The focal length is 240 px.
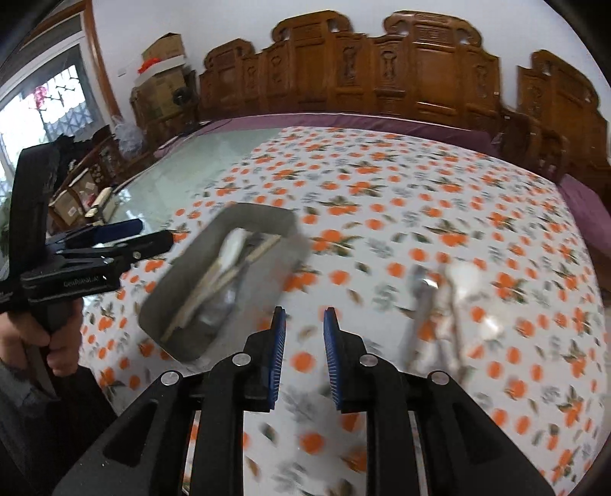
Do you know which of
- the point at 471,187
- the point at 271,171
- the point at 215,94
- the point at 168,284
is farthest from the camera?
the point at 215,94

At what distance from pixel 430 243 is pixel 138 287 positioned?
0.442m

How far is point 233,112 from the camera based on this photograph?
146.8 cm

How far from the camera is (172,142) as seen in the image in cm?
133.3

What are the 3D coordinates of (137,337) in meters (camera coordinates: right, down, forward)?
(-0.227, 0.109, 0.248)

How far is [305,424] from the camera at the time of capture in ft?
0.553

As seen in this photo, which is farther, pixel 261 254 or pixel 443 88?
pixel 443 88

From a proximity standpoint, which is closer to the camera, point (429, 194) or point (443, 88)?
point (429, 194)

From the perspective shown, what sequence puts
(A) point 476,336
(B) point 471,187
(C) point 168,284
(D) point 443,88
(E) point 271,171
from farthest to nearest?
(D) point 443,88 → (E) point 271,171 → (B) point 471,187 → (C) point 168,284 → (A) point 476,336

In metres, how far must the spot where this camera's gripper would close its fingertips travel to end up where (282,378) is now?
0.109

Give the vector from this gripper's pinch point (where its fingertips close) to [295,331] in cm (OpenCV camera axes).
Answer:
(-1.0, 3.9, 10.4)

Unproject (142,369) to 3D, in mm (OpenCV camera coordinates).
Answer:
(-201, 139, 217)

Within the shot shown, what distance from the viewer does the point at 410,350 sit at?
0.198m

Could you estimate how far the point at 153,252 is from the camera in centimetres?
15.5

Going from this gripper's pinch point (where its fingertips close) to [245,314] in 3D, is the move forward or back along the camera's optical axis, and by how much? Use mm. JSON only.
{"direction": "forward", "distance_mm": 83}

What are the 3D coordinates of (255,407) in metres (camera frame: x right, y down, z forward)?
(-0.015, 0.047, 0.062)

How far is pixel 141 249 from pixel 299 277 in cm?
18.0

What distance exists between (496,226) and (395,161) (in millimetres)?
244

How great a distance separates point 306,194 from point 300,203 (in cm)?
2.8

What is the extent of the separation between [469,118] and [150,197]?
4.445 ft

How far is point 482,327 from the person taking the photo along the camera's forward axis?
0.626 ft

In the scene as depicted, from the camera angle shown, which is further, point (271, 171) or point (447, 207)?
point (271, 171)

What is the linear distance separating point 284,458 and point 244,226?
11.62 inches

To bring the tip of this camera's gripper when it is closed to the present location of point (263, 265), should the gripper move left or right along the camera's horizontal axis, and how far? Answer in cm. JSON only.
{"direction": "left", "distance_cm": 5.3}

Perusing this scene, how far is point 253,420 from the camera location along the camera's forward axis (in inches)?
6.90

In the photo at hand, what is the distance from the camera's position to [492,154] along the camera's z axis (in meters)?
0.655

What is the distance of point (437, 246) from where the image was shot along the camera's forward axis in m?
0.274
